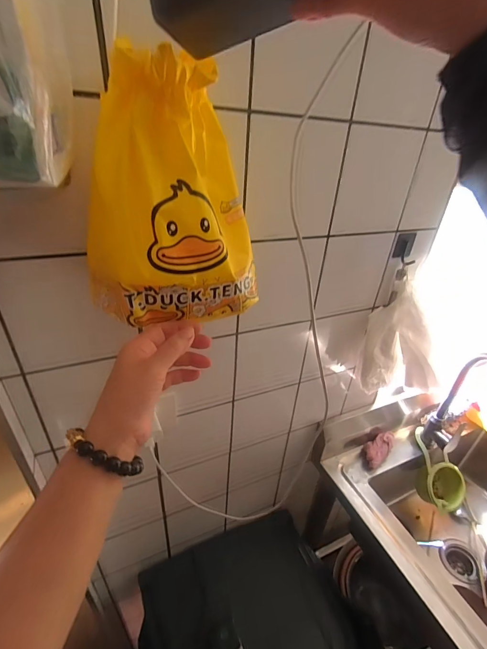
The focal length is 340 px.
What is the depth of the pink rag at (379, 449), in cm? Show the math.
Opposite edges: (363, 464), (393, 434)
Real size ~ 11.2 cm
Apparent size = sqrt((393 - 363)**2 + (464 - 434)**2) = 42 px
Distance from the camera = focal length * real size / apparent size = 340 * 11.2 / 42 = 90.7 cm
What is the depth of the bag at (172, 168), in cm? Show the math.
Opposite edges: (125, 40), (158, 322)
Real size ~ 25.4 cm
Apparent size = sqrt((158 - 125)**2 + (322 - 40)**2) = 284 px
Distance from the camera = focal length * real size / apparent size = 340 * 25.4 / 284 = 30.4 cm
